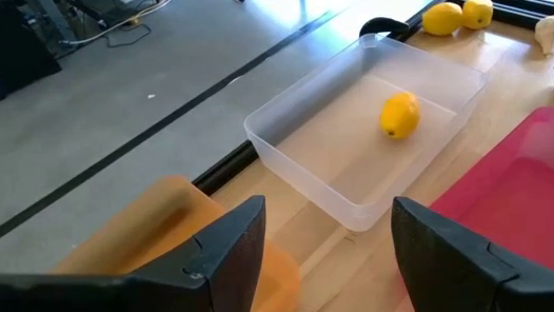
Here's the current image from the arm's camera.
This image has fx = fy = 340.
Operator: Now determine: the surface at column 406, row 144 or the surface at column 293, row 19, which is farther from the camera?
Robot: I think the surface at column 293, row 19.
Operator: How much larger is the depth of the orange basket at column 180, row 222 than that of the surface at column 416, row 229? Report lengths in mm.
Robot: by 312 millimeters
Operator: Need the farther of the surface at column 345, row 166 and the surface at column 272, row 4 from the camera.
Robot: The surface at column 272, row 4, I'd say.
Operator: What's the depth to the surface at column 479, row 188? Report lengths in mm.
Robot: About 352 millimeters.
